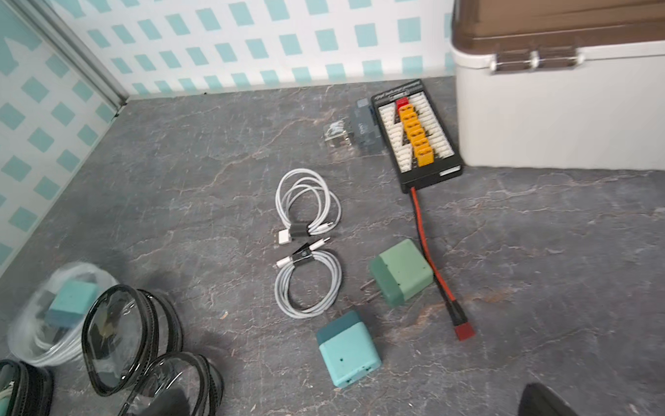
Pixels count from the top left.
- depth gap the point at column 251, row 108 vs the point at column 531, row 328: 28 cm
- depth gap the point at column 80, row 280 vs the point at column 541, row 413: 31 cm
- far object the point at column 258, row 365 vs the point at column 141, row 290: the point at column 141, row 290
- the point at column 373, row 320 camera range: 29 cm
